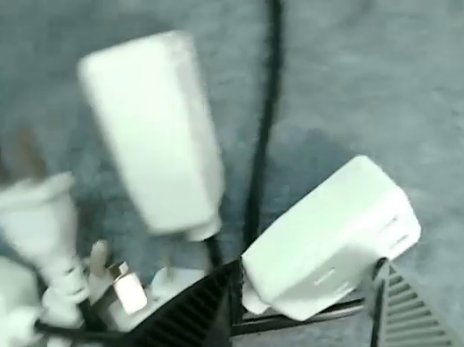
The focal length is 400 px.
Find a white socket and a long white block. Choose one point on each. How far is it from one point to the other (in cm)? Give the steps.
White socket: at (328, 240), depth ≈ 10.3 cm
Long white block: at (154, 133), depth ≈ 9.6 cm
Gap in the image plane ≈ 5.0 cm
Depth gap = 10.3 - 9.6 = 0.7 cm
Distance = √(gap in the image plane² + depth gap²) = √(5.0² + 0.7²) = 5.0 cm
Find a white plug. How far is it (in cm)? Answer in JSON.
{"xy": [29, 196], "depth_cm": 10.3}
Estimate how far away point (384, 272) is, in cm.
11.1
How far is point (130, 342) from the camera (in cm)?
9.0
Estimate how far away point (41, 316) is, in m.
0.128
